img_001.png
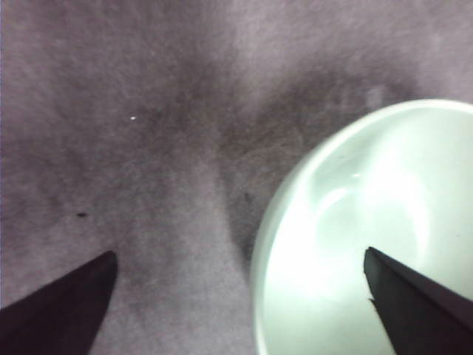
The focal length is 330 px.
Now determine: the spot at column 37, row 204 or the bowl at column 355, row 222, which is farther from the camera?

The bowl at column 355, row 222 is further away.

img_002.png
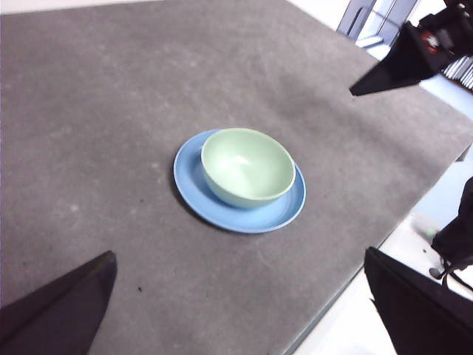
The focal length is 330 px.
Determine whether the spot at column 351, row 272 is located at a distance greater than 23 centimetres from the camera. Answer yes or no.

yes

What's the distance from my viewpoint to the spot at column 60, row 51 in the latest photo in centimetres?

Roughly 62.0 centimetres from the viewpoint.

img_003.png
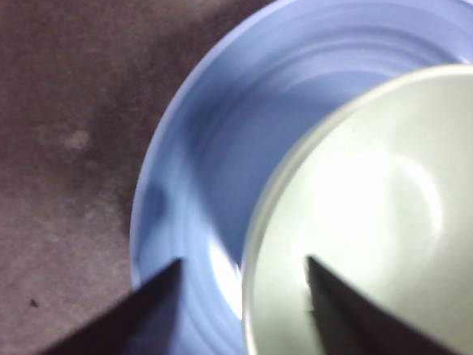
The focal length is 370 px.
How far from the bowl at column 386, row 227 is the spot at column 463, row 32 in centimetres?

~8.9 centimetres

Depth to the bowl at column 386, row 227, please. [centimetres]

It's roughly 16.6 centimetres from the lens.

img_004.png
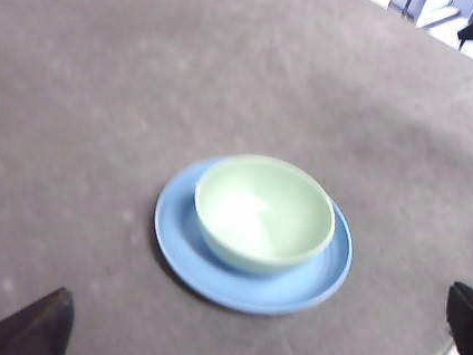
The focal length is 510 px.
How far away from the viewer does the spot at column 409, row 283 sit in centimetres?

Roughly 52.0 centimetres.

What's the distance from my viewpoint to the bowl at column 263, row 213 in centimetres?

The depth is 54.2 centimetres.

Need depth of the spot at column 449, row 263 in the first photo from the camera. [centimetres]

I'd say 16.4 centimetres.

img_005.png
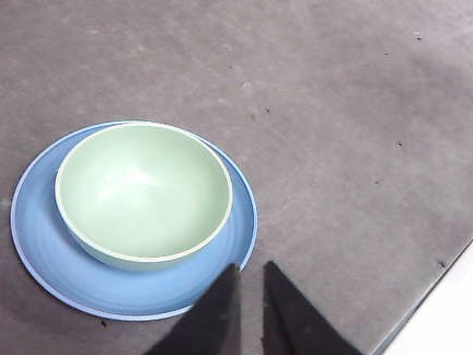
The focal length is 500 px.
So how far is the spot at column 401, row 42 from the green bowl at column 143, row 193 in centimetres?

It comes to 49.4 centimetres.

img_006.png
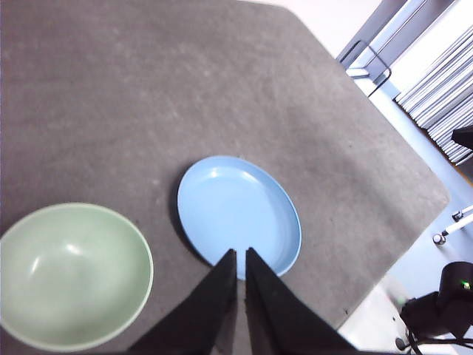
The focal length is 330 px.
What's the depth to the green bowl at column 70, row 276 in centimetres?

Estimated at 35.2 centimetres.

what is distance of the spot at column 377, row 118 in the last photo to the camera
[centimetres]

Looks like 95.8 centimetres.

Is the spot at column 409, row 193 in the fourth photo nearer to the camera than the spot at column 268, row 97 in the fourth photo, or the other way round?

The spot at column 409, row 193 in the fourth photo is the nearer one.

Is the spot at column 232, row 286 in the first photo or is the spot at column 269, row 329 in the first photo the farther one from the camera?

The spot at column 232, row 286 in the first photo is farther.

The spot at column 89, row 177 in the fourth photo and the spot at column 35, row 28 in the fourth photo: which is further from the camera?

It would be the spot at column 35, row 28 in the fourth photo.

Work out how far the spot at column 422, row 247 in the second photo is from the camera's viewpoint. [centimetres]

I'd estimate 51.3 centimetres.

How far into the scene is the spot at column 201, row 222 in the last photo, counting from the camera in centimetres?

Approximately 45.5 centimetres.

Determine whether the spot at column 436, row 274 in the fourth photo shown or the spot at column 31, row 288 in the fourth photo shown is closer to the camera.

The spot at column 31, row 288 in the fourth photo shown is nearer the lens.

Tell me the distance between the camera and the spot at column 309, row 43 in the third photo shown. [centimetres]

Looks like 14.9 centimetres.

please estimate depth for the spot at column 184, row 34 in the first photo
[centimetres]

I'd estimate 15.3 centimetres.

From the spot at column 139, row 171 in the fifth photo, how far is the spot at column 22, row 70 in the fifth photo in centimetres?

~18.6 centimetres

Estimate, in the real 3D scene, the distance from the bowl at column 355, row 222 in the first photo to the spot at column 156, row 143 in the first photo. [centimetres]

Estimated: 10.7 centimetres.

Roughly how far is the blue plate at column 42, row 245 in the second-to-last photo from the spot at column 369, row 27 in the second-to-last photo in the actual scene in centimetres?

Roughly 57.2 centimetres in a straight line.

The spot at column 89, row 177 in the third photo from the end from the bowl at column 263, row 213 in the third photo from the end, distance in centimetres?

They're about 18.7 centimetres apart.

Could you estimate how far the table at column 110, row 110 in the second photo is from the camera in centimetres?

The depth is 55.2 centimetres.

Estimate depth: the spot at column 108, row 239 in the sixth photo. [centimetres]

Maybe 36.3 centimetres.

